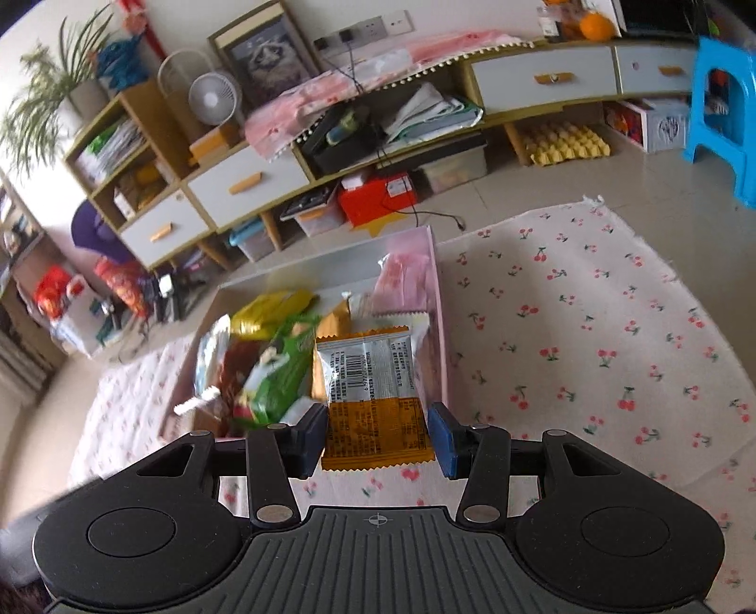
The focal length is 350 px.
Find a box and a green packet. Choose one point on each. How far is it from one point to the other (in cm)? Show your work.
Box: pixel (382, 197), depth ≈ 101.3 cm
Green packet: pixel (269, 393), depth ≈ 24.1 cm
Gap in the image plane ≈ 44.3 cm
Depth gap = 101.3 − 24.1 = 77.2 cm
Distance = √(gap in the image plane² + depth gap²) = √(44.3² + 77.2²) = 89.0 cm
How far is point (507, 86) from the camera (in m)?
0.755
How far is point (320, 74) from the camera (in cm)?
92.7
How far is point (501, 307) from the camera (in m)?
0.275
